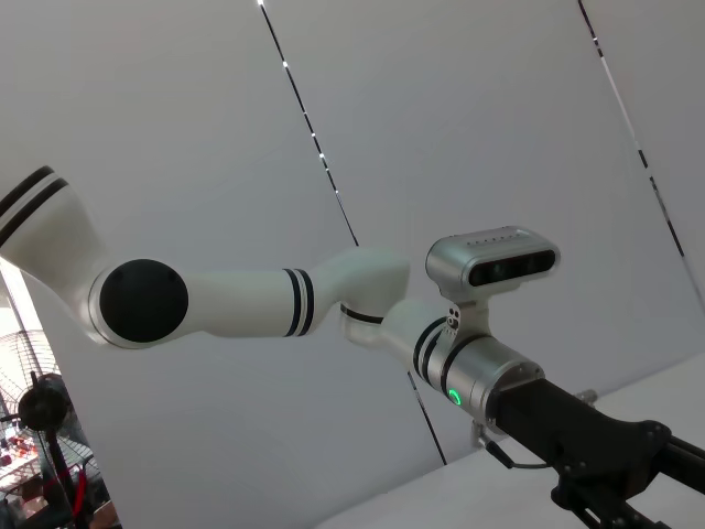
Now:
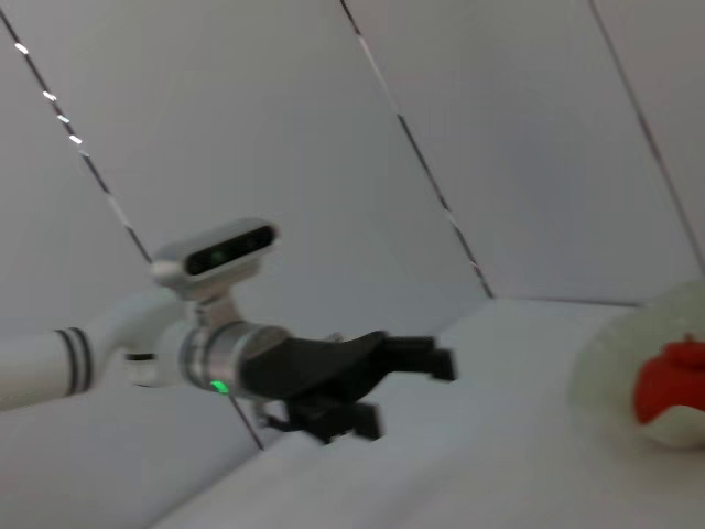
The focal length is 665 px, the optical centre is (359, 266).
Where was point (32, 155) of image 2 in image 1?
[265, 118]
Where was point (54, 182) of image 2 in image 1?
[279, 145]
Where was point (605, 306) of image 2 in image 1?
out of view
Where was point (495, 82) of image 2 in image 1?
out of view
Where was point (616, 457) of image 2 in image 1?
out of view
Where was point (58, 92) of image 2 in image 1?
[296, 62]
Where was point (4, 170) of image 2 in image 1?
[239, 129]
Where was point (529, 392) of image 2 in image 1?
out of view
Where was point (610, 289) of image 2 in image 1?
out of view
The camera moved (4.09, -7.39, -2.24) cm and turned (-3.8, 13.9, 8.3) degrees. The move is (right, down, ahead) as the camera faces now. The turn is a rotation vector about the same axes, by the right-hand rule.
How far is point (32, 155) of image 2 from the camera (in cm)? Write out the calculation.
Match in image 1: (265, 118)
Lens distortion: small
Corrected for the turn = (265, 118) rotated by (3.8, -13.9, -8.3) degrees = (62, 87)
Shift in y = 87 - 155 = -68 px
Pixels from centre = 87 - 266 = -179 px
Depth = (focal length * move down - pixels from centre * move ahead) / shift = (665 * (-7.39) - (-179) * (-2.24)) / (-68) = (-4914.35 - 400.96) / (-68) = -5315.31 / (-68) = 78.2 cm
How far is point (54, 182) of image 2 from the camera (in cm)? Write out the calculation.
Match in image 1: (279, 145)
Lens distortion: small
Corrected for the turn = (279, 145) rotated by (3.8, -13.9, -8.3) degrees = (83, 115)
Shift in y = 115 - 182 = -67 px
Pixels from centre = 115 - 266 = -151 px
Depth = (focal length * move down - pixels from centre * move ahead) / shift = (665 * (-7.39) - (-151) * (-2.24)) / (-67) = (-4914.35 - 338.24) / (-67) = -5252.59 / (-67) = 78.4 cm
